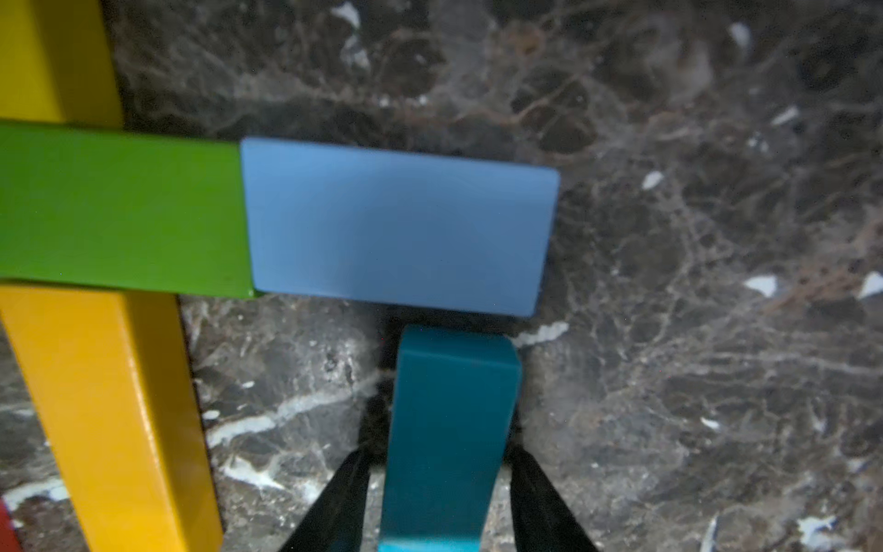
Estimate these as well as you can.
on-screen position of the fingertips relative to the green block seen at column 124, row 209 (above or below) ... below
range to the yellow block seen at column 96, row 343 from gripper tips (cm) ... 9.1
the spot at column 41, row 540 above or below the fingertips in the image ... below
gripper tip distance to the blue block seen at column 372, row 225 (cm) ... 7.1
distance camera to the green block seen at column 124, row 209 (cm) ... 6.1
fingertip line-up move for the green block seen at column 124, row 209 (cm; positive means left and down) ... [6.2, -7.2]
